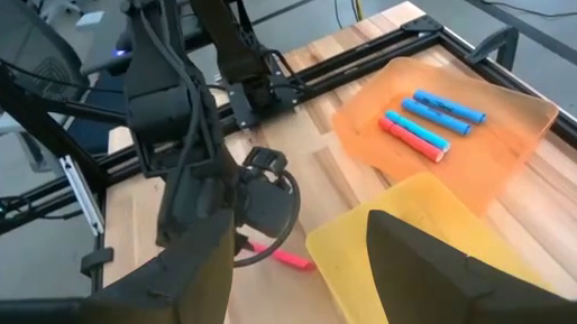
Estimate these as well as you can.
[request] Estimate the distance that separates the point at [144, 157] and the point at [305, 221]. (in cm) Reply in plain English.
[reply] Looks like 28.6 centimetres.
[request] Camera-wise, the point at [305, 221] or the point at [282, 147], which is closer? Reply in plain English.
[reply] That's the point at [305, 221].
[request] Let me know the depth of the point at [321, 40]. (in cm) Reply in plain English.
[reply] Estimated at 84.4 centimetres.
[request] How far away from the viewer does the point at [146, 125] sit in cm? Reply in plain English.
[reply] Looks like 31.7 centimetres.
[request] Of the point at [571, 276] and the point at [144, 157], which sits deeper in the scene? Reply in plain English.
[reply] Looks like the point at [571, 276].
